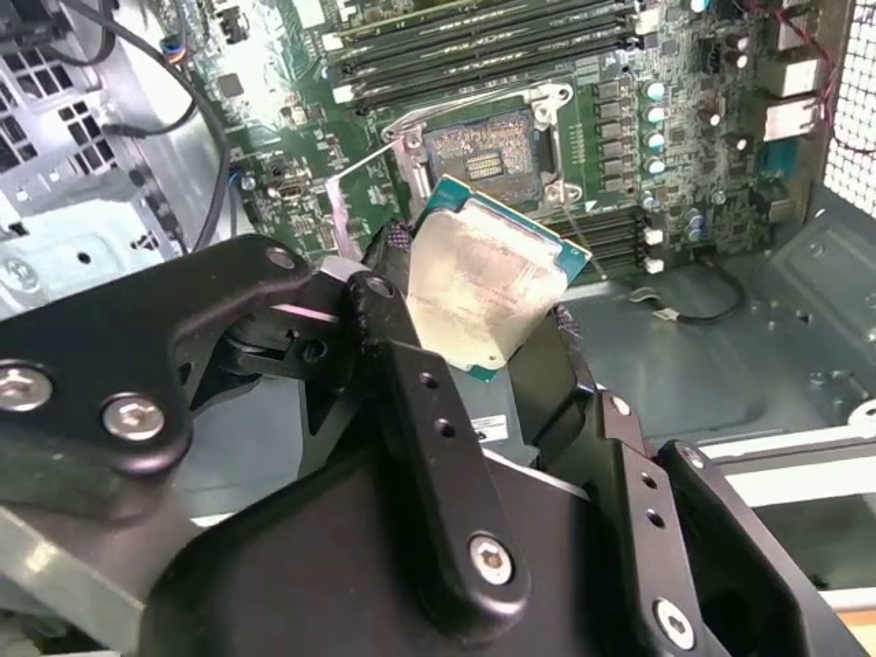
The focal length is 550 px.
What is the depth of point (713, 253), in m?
0.328
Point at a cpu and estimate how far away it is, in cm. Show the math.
Pixel: (482, 294)
Opposite edges: (411, 247), (541, 319)
Size in pixels = √((541 - 411)² + (319 - 247)²) = 149 px
Real size ≈ 4.1 cm
Depth = focal length · real size / size in pixels = 550 · 4.1 / 149 = 15.1 cm
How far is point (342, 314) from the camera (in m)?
0.109
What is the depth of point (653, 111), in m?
0.278
